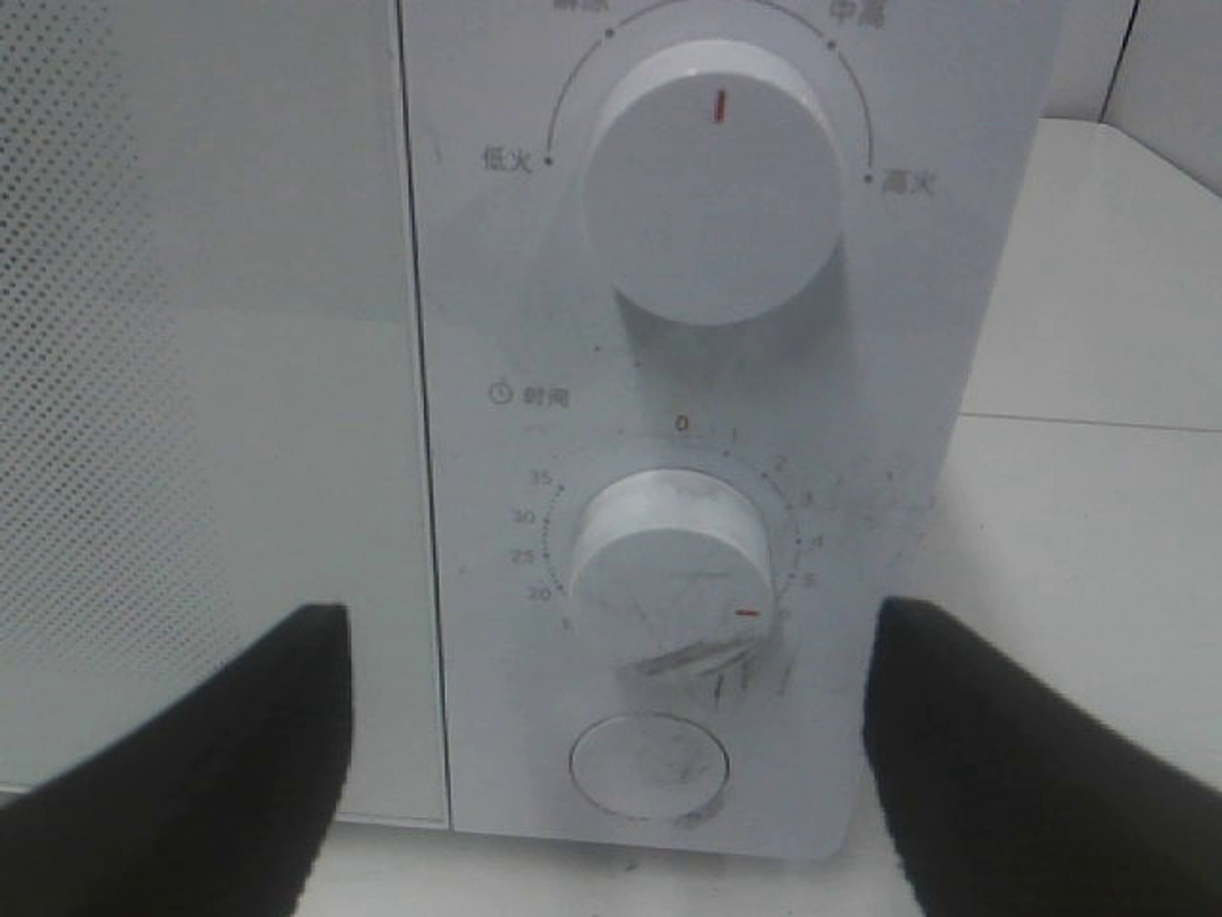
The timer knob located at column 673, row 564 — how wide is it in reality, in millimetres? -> It measures about 36 mm.
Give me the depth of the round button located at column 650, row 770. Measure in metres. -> Approximately 0.218 m.
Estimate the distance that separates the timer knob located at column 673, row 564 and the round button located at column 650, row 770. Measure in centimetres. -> It comes to 7.5 cm.
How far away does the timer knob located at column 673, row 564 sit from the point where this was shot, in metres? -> Roughly 0.166 m.
